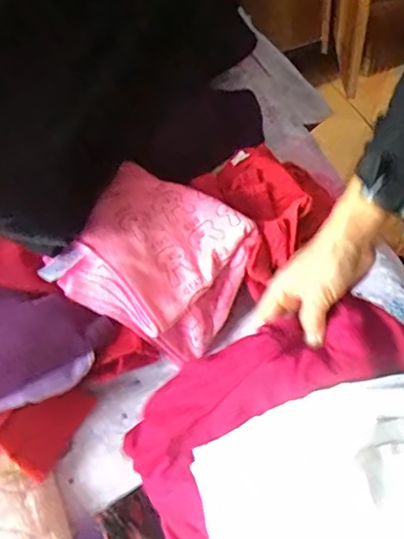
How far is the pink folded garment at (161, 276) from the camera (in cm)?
60.0
